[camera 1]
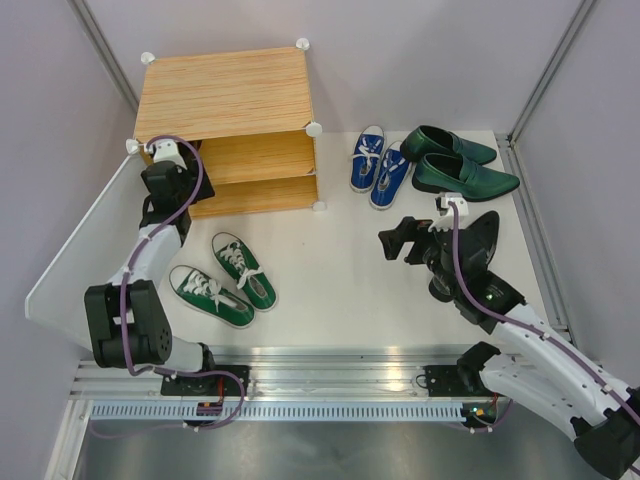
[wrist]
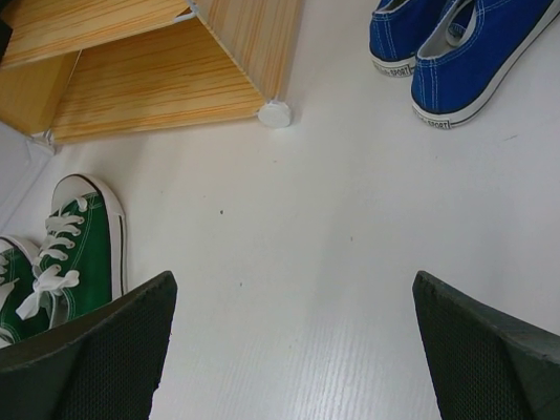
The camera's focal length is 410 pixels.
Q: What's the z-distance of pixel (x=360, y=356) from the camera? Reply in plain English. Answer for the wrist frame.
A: Maybe 33.1 cm.
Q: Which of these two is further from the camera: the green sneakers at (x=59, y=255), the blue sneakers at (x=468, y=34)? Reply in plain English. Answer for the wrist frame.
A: The green sneakers is the more distant one.
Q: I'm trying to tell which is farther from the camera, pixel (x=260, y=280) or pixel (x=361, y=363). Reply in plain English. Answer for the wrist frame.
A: Pixel (x=260, y=280) is further away.
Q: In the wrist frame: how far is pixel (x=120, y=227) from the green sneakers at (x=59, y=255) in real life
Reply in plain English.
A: ~7.6 cm
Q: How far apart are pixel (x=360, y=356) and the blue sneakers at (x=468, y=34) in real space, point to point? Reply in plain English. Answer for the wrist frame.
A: My estimate is 28.3 cm.
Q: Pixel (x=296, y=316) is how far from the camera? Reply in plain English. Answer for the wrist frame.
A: Pixel (x=296, y=316) sits about 37.0 cm away.
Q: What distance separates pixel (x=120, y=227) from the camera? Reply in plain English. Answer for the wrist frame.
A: Close to 50.5 cm.
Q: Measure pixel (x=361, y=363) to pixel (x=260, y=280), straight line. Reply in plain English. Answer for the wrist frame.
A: That's roughly 12.6 cm.
